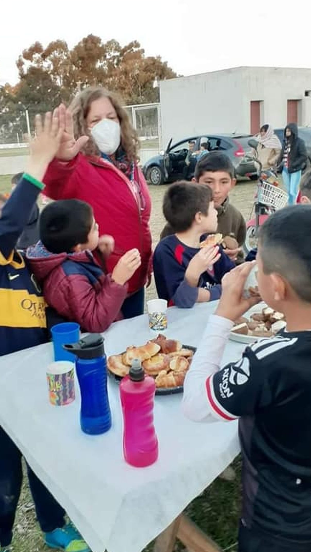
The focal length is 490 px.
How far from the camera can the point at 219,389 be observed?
117cm

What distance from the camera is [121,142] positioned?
2752mm

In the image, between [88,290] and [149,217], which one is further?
[149,217]

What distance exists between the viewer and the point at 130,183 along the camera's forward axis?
105 inches

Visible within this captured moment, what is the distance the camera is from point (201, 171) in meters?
3.21

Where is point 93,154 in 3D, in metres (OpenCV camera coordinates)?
(-0.33, -0.64, 2.54)

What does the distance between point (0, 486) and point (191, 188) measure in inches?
63.7

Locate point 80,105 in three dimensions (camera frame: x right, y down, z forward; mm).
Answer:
(-418, -948, 2673)

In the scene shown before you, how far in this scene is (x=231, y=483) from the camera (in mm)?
2694

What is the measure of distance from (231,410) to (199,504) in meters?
1.63

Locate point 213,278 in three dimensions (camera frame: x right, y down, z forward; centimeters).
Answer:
(33, 1, 278)

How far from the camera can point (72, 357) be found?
1859mm

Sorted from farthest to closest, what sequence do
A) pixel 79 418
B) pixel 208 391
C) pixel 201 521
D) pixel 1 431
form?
1. pixel 201 521
2. pixel 1 431
3. pixel 79 418
4. pixel 208 391

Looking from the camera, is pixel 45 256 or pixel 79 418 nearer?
pixel 79 418

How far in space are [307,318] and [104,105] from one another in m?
1.96

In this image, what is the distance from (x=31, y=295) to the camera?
1969 millimetres

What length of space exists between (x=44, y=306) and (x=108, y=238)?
54 cm

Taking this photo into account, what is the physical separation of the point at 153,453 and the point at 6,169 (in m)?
21.7

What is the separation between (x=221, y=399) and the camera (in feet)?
3.83

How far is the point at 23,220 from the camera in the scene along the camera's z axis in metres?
1.67

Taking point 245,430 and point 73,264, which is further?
point 73,264

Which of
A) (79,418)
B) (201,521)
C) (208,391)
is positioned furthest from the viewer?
(201,521)

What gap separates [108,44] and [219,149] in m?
40.4
